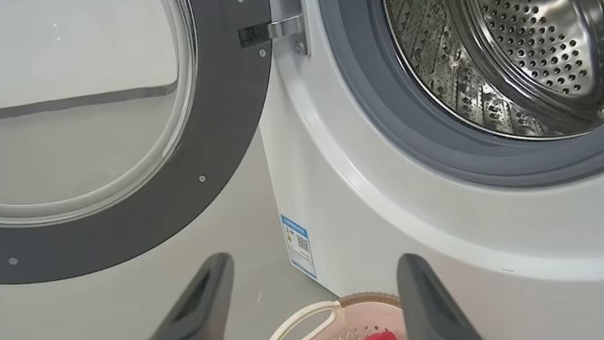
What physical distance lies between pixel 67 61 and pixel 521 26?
0.617 meters

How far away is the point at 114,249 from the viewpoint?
462 mm

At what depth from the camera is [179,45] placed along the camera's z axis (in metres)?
0.439

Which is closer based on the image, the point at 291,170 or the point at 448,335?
the point at 448,335

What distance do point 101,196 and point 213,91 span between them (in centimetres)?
16.7

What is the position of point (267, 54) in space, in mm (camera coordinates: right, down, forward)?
(-38, -126, 482)

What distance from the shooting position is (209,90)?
0.465 m

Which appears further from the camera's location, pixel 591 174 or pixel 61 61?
pixel 61 61

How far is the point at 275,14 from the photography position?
0.480 meters

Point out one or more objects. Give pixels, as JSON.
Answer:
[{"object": "basket", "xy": [303, 333]}]

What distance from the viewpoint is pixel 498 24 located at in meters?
0.675

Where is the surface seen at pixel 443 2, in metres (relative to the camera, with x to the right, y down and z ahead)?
(0.228, -0.266, 0.705)

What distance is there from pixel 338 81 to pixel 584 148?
0.837 ft

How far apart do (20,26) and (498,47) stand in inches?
25.02

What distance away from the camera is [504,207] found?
0.376 metres

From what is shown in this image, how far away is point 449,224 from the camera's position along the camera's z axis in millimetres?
435

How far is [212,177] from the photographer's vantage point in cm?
50.0

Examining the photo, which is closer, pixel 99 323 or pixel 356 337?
pixel 356 337
